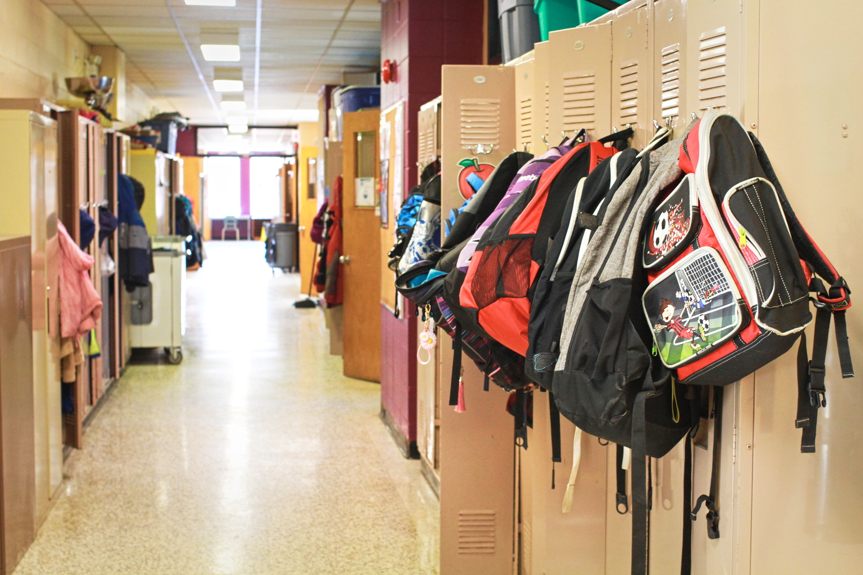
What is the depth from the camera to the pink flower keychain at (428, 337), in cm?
275.6
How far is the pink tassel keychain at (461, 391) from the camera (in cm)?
268.8
